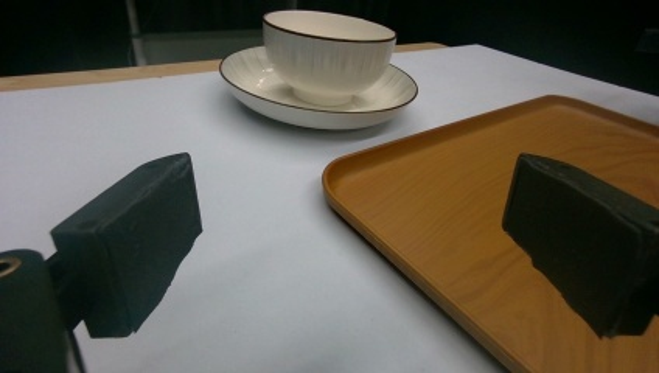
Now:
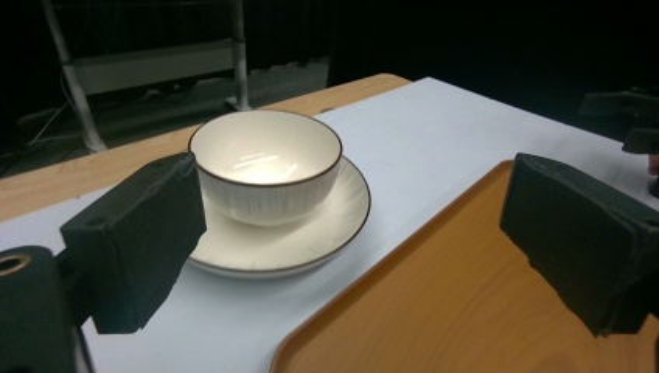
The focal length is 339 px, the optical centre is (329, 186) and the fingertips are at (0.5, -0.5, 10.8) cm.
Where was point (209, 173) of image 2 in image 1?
[277, 27]
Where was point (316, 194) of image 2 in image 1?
[371, 62]
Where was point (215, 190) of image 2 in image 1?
[284, 45]
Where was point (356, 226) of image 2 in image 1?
[403, 101]
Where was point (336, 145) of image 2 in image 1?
[389, 32]
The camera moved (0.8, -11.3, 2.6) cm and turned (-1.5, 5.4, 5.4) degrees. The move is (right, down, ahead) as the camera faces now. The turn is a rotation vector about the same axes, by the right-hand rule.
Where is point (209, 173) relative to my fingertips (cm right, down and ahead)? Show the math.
Match in image 1: (277, 27)
Lens distortion: small
Without the rotation = (277, 27) rotated by (1.5, -5.4, -5.4) degrees = (227, 20)
Disparity in y = 20 - 173 = -153 px
Pixels from centre = 20 - 186 = -166 px
Depth = (focal length × move down - pixels from centre × move ahead) / disparity = (339 × (-11.3) - (-166) × 2.6) / (-153) = (-3830.7 - (-431.6)) / (-153) = -3399.1 / (-153) = 22.2 cm
Right of the camera = (x - centre x) × depth / focal length = (209 - 329) × 22.2 / 339 = -7.9 cm
Down from the camera = (y - centre y) × depth / focal length = (173 - 186) × 22.2 / 339 = -0.9 cm
From the fingertips = (right, down, depth) - fingertips = (-7.9, -0.9, 22.2) - (0.5, -0.5, 10.8) = (-8.4, -0.4, 11.4) cm
If I closed now, would that point be between the fingertips? no
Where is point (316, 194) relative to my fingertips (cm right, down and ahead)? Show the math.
Match in image 1: (371, 62)
Lens distortion: small
Without the rotation = (371, 62) rotated by (1.5, -5.4, -5.4) degrees = (327, 51)
Disparity in y = 51 - 194 = -143 px
Pixels from centre = 51 - 186 = -135 px
Depth = (focal length × move down - pixels from centre × move ahead) / disparity = (339 × (-11.3) - (-135) × 2.6) / (-143) = (-3830.7 - (-351)) / (-143) = -3479.7 / (-143) = 24.3 cm
Right of the camera = (x - centre x) × depth / focal length = (316 - 329) × 24.3 / 339 = -0.9 cm
Down from the camera = (y - centre y) × depth / focal length = (194 - 186) × 24.3 / 339 = 0.6 cm
From the fingertips = (right, down, depth) - fingertips = (-0.9, 0.6, 24.3) - (0.5, -0.5, 10.8) = (-1.4, 1.1, 13.5) cm
If I closed now, would that point be between the fingertips? no
